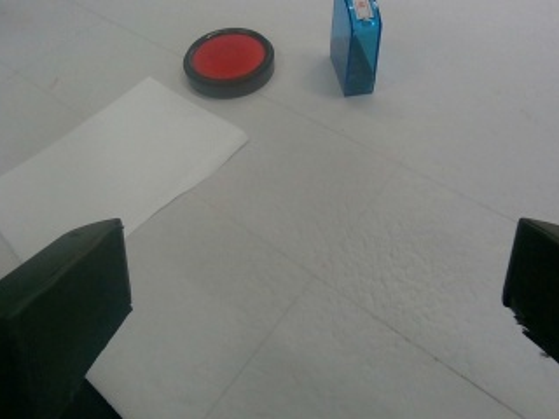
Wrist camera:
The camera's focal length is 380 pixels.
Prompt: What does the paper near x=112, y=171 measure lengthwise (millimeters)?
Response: About 151 mm.

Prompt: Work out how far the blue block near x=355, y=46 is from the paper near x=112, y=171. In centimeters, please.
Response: The distance is about 17.8 cm.

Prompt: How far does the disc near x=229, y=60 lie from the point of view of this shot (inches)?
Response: That's 11.2 in.

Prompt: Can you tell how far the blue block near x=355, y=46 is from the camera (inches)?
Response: It's roughly 9.5 in from the lens.

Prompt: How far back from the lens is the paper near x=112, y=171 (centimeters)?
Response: Around 25.1 cm.

